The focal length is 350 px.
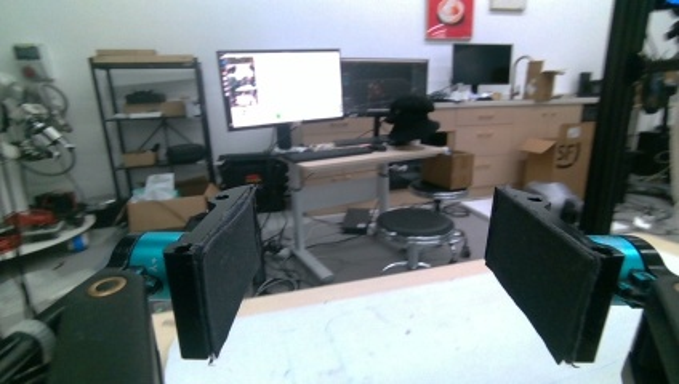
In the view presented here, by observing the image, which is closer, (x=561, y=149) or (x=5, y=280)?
(x=5, y=280)

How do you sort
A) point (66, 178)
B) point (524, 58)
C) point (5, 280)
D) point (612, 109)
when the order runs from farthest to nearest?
point (524, 58), point (66, 178), point (5, 280), point (612, 109)

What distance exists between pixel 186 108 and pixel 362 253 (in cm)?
188.4

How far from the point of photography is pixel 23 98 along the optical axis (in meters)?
2.467

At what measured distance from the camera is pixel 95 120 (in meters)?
2.824

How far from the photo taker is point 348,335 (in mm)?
415

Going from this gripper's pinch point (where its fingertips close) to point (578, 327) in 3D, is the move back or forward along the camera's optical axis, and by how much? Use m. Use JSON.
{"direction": "back", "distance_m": 0.043}

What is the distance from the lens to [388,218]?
1.466 m

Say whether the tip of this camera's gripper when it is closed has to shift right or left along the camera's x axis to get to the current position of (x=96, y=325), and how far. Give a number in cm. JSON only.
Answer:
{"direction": "left", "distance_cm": 4.7}

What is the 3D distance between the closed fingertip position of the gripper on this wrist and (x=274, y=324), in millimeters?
376

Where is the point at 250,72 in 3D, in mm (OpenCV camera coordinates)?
(-427, -569, 1661)

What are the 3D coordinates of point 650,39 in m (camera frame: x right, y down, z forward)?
(1.078, -0.528, 1.198)

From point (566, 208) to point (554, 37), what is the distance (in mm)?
2289

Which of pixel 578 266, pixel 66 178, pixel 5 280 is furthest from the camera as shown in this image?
pixel 66 178

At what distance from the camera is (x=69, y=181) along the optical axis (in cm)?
277.8

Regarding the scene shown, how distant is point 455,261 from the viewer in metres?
1.941

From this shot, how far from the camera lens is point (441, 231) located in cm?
133.5

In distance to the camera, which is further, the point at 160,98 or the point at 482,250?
the point at 160,98

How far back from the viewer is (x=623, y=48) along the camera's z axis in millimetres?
1220

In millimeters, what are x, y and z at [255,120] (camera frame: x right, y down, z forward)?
(-416, -349, 1713)

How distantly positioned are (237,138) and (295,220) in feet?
4.814

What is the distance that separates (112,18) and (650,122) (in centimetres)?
517.4

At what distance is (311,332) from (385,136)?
1797 mm

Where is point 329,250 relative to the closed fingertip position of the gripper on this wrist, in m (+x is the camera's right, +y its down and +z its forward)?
(-0.077, 0.362, 2.073)

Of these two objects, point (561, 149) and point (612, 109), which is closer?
point (612, 109)

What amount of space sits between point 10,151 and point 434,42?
3465mm

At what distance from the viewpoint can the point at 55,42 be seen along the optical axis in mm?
2669
